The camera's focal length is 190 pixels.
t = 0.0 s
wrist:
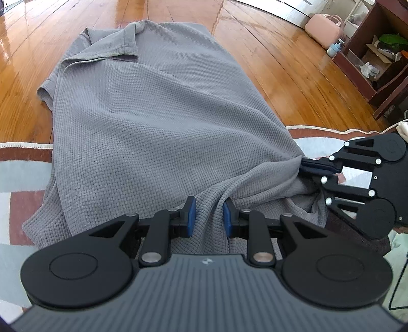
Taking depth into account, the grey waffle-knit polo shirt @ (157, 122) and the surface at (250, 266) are 5.4 in apart.
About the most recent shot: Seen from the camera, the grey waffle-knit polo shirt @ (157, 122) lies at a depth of 6.2 in.
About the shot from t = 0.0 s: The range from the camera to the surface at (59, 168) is 4.6 in.
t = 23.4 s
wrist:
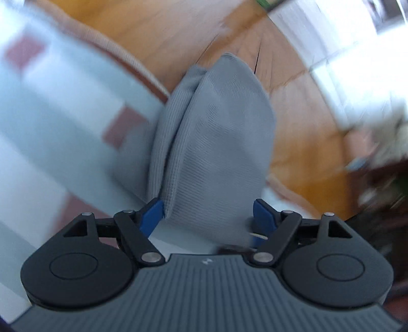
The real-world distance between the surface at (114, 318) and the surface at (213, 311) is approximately 1.1 in.
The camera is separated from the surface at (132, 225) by 3.5 in.
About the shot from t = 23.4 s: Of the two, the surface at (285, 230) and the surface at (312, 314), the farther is the surface at (285, 230).
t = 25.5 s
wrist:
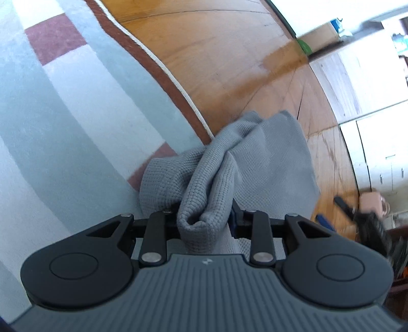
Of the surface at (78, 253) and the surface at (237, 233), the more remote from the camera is the surface at (237, 233).
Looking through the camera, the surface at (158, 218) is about 3.9 in away.
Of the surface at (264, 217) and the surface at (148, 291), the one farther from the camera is the surface at (264, 217).
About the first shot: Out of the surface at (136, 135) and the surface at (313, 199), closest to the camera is the surface at (136, 135).
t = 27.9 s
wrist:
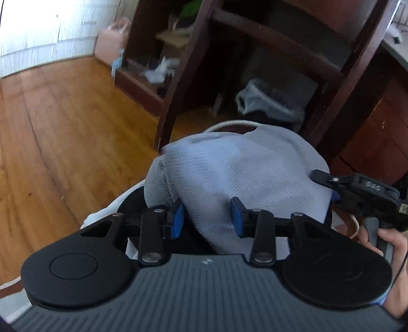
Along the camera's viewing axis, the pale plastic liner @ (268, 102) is 22.4 in out.
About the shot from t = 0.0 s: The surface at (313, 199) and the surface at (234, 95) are 5.7 in apart.
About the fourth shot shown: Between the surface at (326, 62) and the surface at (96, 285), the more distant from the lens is the surface at (326, 62).
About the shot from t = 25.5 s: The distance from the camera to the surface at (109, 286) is 1.8 in.
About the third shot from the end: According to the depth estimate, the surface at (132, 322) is 1.4 in from the camera.
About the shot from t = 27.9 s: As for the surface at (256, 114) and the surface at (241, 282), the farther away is the surface at (256, 114).
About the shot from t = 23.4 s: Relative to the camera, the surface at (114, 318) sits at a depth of 1.4 in.
